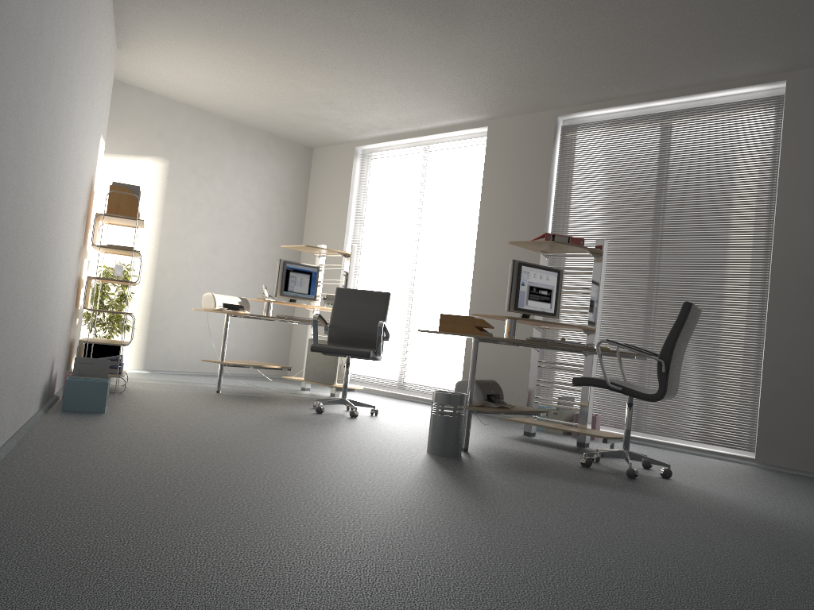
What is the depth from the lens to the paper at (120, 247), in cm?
587.6
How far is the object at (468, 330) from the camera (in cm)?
461.9
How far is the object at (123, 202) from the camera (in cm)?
573.8
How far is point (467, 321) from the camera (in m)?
4.592
